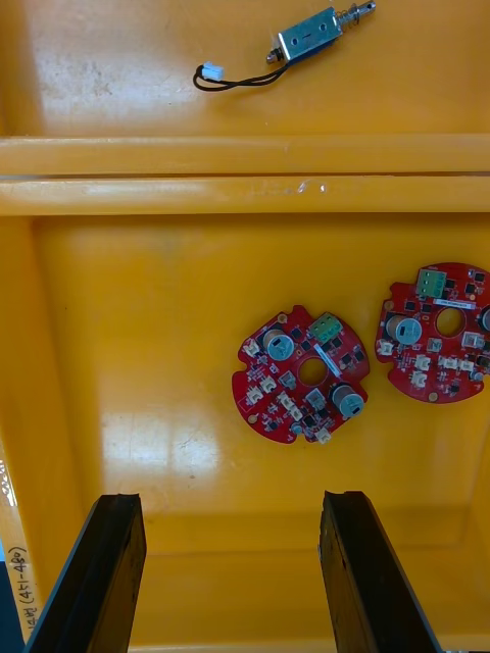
Measuring x from the photo's centre, increasing to the left, is the yellow bin located at (130, 280)'s horizontal error positive or negative?
Answer:
positive
For someone standing behind the camera and looking the same way, is the yellow bin located at (130, 280) to their left or right?
Answer:
left
